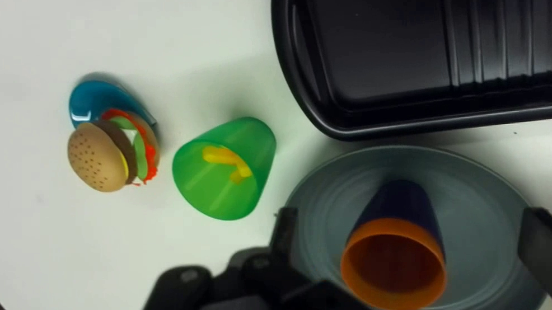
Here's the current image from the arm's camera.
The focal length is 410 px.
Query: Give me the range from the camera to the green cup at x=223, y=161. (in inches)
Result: 15.1 in
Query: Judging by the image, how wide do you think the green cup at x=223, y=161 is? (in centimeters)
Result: 7.4 cm
